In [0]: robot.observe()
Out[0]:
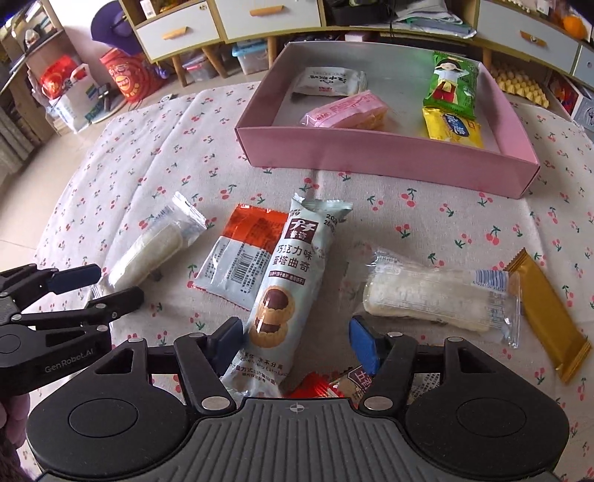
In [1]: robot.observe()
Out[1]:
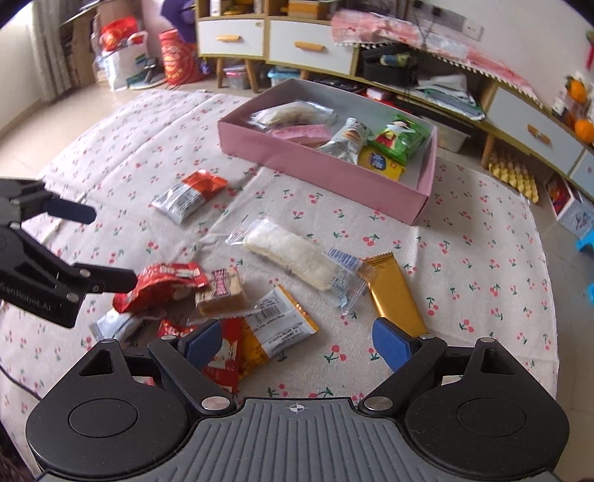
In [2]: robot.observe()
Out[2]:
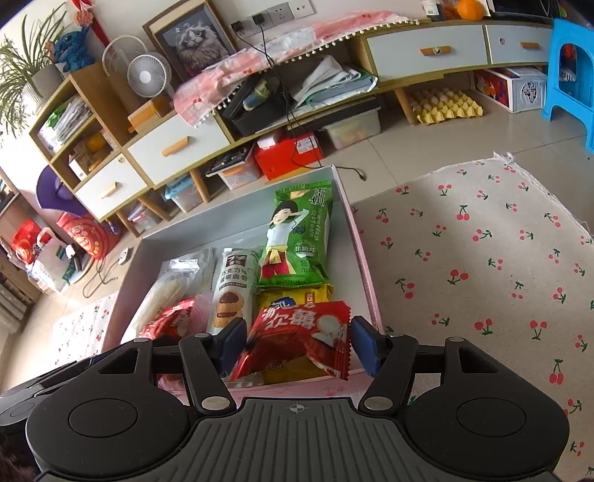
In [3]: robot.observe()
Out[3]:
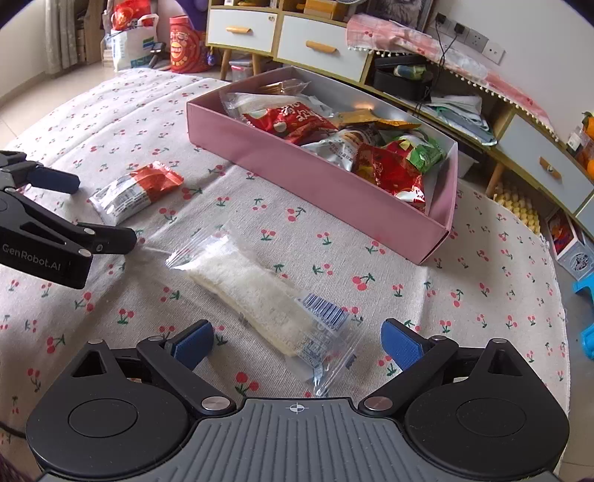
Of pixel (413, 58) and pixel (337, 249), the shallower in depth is pixel (337, 249).
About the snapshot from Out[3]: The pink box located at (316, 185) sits 211 mm from the camera.
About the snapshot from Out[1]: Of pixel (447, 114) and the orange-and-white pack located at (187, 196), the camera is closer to the orange-and-white pack located at (187, 196).
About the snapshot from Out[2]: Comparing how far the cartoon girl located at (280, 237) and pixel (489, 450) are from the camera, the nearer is pixel (489, 450).
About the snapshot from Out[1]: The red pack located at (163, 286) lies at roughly 186 mm from the camera.
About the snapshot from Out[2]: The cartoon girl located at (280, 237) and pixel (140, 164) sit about 956 mm from each other.
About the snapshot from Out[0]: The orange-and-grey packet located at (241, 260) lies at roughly 183 mm from the camera.
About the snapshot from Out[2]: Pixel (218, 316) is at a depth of 188 mm.
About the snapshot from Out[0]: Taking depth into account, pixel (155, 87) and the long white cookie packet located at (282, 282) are 1467 mm apart.
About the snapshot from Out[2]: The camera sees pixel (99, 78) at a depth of 699 mm.
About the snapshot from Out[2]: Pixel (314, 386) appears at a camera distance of 126 mm.
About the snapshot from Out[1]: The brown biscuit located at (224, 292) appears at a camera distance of 187 mm.
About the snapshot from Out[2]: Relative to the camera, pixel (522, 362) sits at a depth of 123 mm.
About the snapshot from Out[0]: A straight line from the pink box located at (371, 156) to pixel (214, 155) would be 154 mm long.
